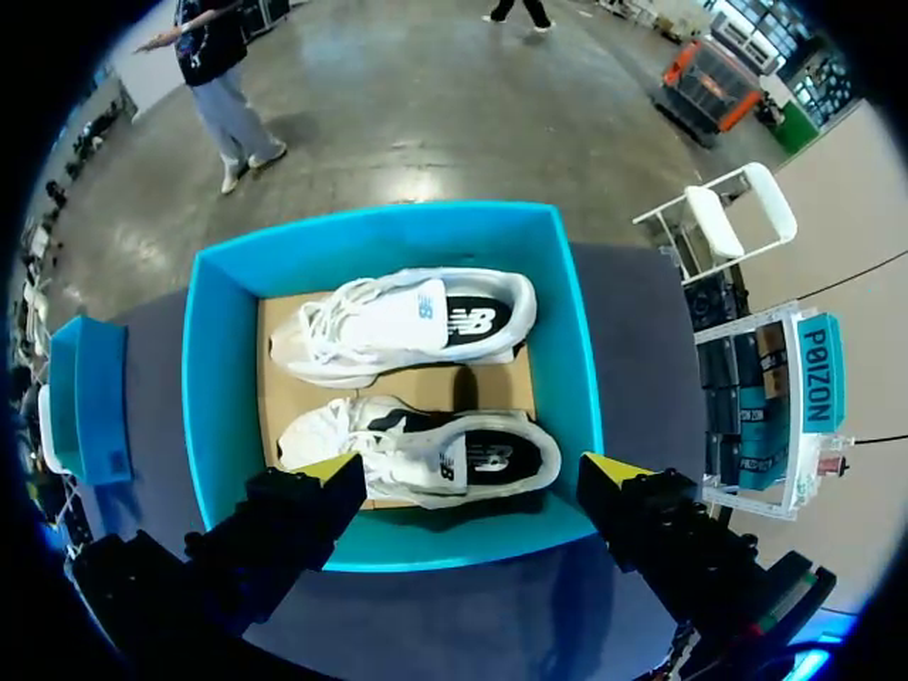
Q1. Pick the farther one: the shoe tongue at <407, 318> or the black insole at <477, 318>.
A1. the black insole

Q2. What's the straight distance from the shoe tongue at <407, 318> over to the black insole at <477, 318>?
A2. 3.4 inches

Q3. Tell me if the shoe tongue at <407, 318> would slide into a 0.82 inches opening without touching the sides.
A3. no

